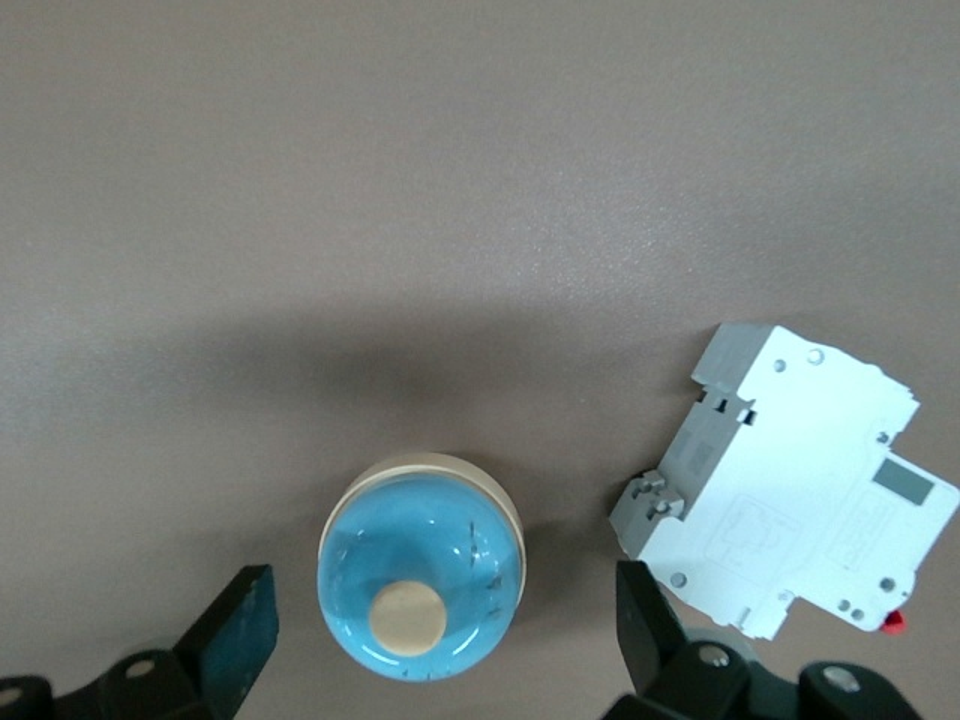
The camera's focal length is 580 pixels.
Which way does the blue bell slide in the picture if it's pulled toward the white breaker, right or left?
right

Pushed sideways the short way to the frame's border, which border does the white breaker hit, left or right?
right

